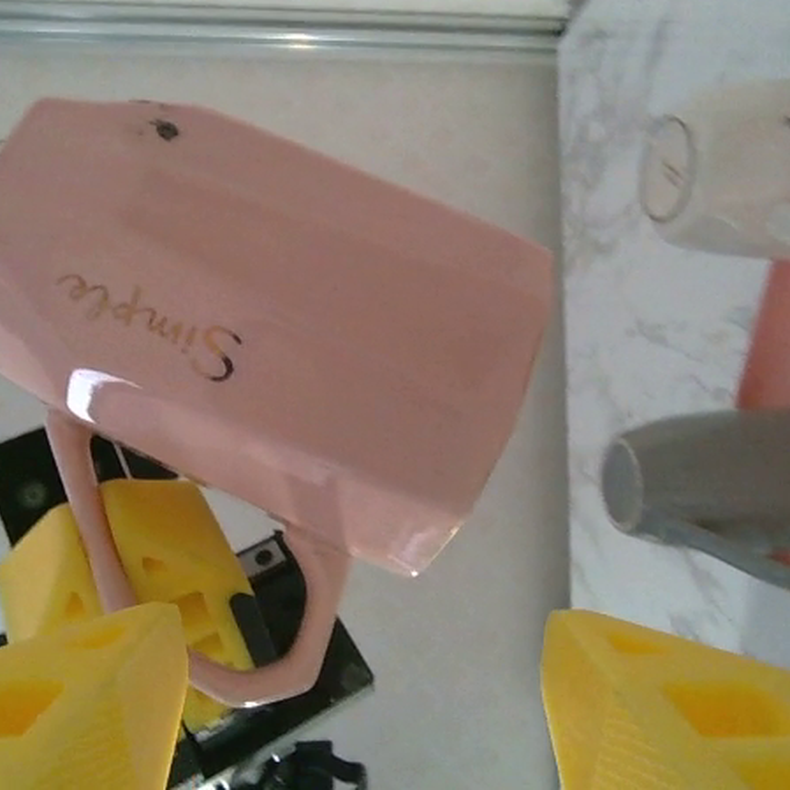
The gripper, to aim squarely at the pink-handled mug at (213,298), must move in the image up.
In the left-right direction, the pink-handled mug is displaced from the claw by 27 millimetres left.
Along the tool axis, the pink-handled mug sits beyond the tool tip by 47 millimetres.
